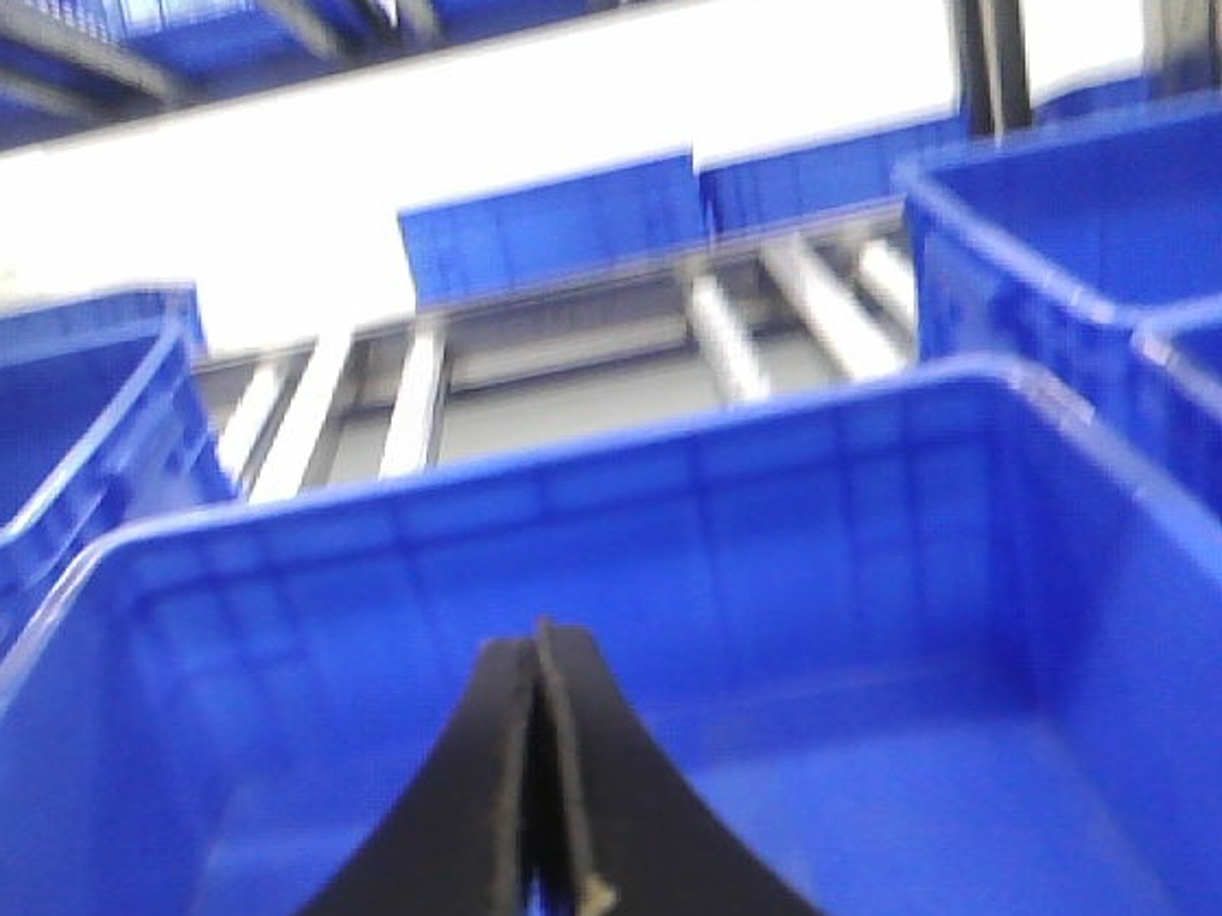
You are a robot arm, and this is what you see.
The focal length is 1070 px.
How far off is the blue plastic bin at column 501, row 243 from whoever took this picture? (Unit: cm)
152.7 cm

